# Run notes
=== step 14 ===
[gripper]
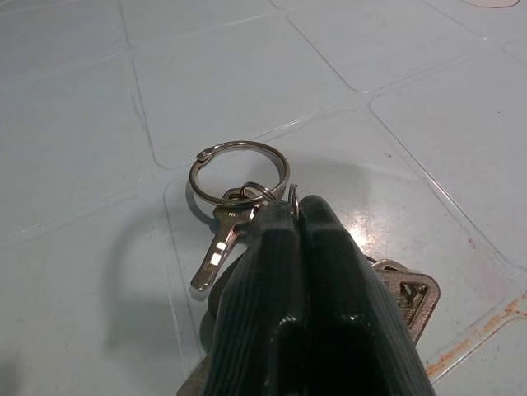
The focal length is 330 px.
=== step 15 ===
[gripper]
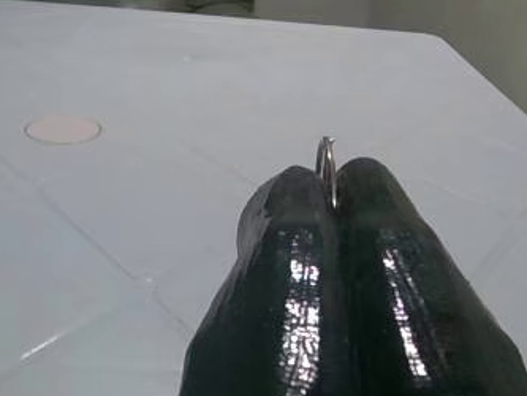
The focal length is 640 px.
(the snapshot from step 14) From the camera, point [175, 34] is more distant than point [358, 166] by 0.08 m.
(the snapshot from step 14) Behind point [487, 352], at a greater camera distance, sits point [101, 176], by 0.03 m.
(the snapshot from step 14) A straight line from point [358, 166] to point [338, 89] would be 0.06 m long.
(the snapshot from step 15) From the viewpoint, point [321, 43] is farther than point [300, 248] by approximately 0.68 m.
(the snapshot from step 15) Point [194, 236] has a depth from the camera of 0.33 m.
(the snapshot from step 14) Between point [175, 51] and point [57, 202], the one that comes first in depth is point [57, 202].
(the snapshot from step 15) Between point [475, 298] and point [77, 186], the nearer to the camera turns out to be point [475, 298].
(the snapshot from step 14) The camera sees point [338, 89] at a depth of 0.18 m.
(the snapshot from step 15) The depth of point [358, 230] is 0.08 m.
